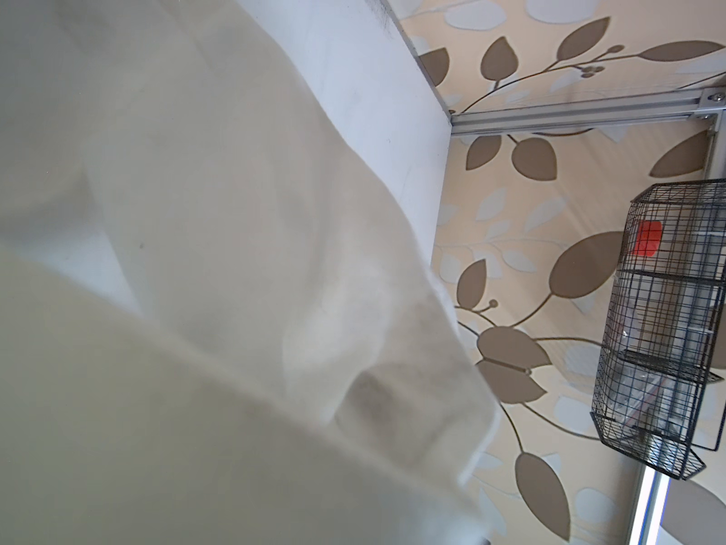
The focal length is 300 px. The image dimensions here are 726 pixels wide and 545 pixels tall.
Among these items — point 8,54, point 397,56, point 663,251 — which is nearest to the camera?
point 8,54

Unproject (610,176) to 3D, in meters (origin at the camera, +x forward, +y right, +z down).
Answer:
(0.595, 0.440, -0.162)

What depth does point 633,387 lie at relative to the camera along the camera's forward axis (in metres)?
0.483

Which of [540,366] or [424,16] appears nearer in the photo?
[424,16]

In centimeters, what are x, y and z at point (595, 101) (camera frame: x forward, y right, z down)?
(57.8, 40.3, -28.1)

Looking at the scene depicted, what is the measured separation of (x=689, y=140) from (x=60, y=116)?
79.8 centimetres

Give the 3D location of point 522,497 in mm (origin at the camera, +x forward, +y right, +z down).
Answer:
(658, 320, 432)

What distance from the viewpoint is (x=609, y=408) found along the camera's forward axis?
0.521 meters

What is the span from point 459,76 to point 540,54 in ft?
0.382

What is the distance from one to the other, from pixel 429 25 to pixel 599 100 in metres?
0.356

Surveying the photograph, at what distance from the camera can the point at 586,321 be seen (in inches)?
24.07

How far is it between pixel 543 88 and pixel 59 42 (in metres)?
0.651

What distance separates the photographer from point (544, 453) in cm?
64.1

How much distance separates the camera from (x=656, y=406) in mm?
525

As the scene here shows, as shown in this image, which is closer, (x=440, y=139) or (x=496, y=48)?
(x=496, y=48)

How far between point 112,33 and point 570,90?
25.75 inches

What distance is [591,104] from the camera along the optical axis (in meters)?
0.582

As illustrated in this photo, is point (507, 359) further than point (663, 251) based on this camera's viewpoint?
Yes

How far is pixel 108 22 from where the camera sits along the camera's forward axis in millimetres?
135

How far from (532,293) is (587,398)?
0.651 feet

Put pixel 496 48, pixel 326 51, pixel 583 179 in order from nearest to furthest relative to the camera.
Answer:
1. pixel 326 51
2. pixel 496 48
3. pixel 583 179

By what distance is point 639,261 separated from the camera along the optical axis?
51.0 cm

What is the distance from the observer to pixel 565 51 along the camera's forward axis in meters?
0.460
